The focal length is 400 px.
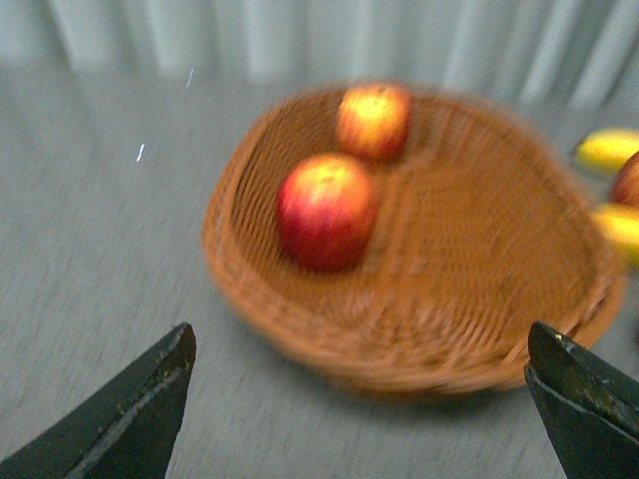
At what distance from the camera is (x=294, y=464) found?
0.194 m

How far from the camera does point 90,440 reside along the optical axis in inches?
2.46

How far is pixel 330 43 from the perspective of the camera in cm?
61.2

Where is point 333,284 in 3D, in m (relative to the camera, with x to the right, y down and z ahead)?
(0.010, 0.026, 0.263)

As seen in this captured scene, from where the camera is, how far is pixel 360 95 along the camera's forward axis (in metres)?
0.357

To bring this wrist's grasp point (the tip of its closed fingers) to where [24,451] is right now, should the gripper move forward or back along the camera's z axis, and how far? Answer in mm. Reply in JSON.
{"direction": "back", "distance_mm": 41}

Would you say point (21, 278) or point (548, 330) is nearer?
point (548, 330)

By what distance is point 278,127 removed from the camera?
35.7cm

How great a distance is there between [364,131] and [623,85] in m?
0.502

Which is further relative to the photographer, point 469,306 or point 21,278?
point 21,278

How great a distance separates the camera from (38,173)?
0.403m

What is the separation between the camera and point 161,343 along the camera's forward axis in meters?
0.088

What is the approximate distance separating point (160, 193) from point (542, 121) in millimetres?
477

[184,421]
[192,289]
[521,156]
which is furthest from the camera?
[521,156]

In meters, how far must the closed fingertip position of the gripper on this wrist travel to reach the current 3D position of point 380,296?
0.157

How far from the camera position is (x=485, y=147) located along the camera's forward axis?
1.167 ft

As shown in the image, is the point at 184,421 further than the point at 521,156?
No

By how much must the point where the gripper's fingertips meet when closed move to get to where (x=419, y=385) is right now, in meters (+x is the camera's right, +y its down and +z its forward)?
(0.030, 0.033, 0.052)

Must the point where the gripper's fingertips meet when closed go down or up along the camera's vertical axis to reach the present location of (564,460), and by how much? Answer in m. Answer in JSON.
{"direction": "down", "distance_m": 0.025}

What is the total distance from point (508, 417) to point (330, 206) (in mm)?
151

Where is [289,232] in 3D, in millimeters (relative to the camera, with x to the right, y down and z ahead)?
(-18, -8, 245)

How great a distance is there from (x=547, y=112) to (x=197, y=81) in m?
0.513

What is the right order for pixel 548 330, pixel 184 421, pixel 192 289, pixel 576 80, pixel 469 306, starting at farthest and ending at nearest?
pixel 576 80 → pixel 192 289 → pixel 469 306 → pixel 184 421 → pixel 548 330

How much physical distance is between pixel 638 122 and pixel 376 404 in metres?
0.546

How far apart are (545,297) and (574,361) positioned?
0.165 metres

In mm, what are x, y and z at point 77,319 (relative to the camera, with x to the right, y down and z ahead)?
(-159, 49, 260)

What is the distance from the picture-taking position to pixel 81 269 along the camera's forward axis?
0.970 feet
